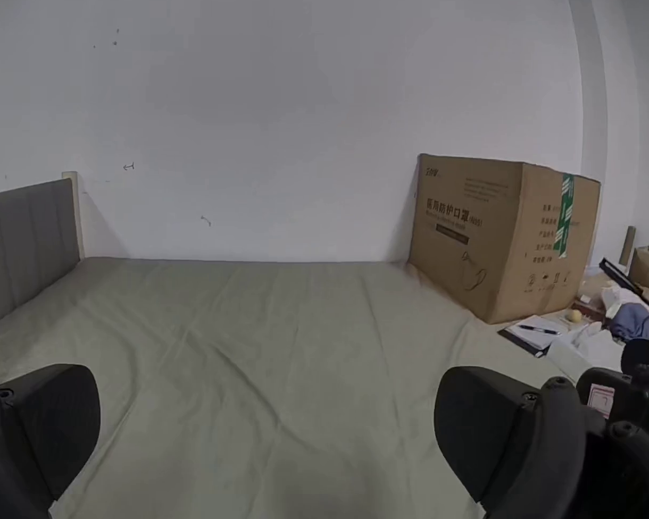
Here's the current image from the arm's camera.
distance camera to the point at (394, 275) (centimeters) = 121.2
the point at (426, 90) to the point at (76, 159) straight line (centimeters) = 157.3
the point at (374, 355) to the point at (364, 123) straight line (centimeters) = 91.9
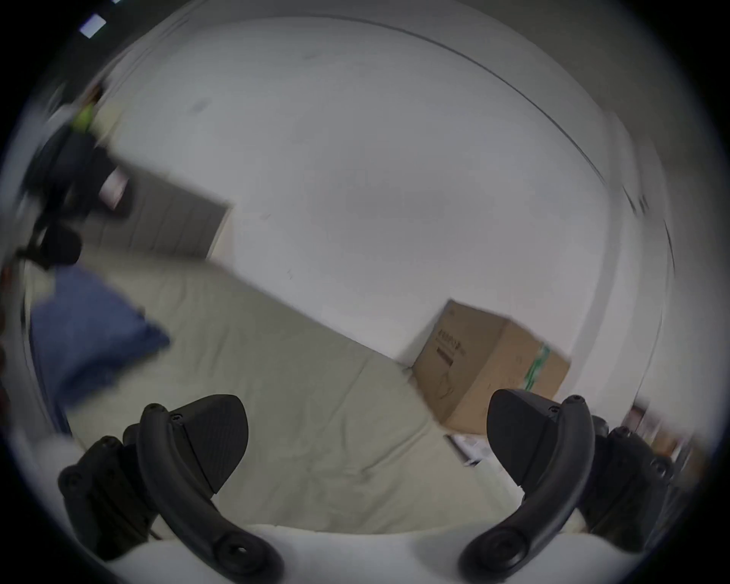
distance camera to the point at (280, 416) (centimeters) = 41.6
the point at (420, 123) to the point at (446, 152) straight line (centimeters) = 27.6
the point at (402, 422) to the point at (481, 459) straight line (centimeters) = 31.1
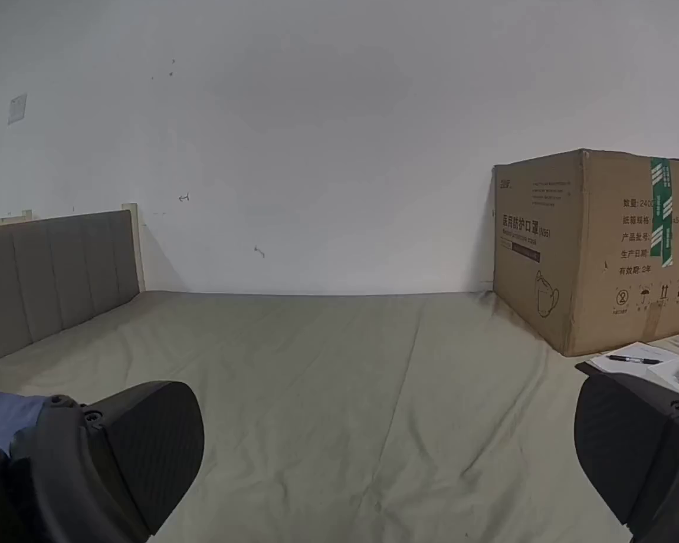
distance camera to the point at (340, 44) (centimeters) = 109.2
the point at (521, 135) to the point at (453, 62) straight line (centimeters) = 39.4
the point at (282, 300) to the point at (513, 274) straight line (centimeters) = 82.1
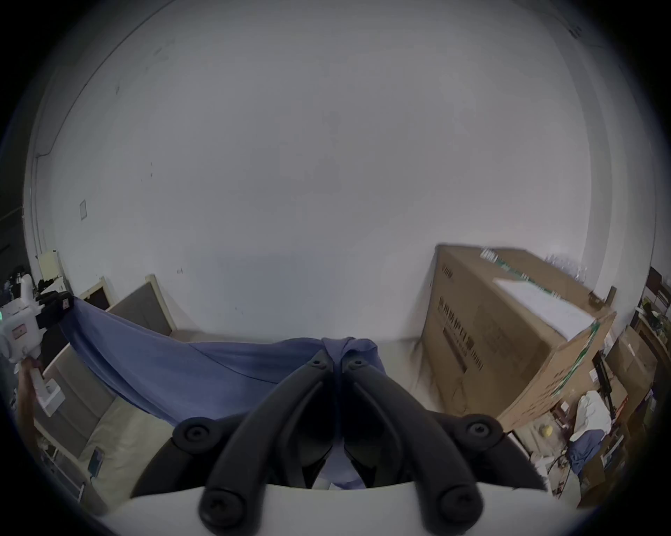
distance camera to the point at (273, 331) (centimeters) = 95.2
the point at (384, 350) to the point at (491, 225) straight line (centimeters) = 75.3
the point at (187, 209) to the point at (444, 118) straight line (centimeters) = 116.2
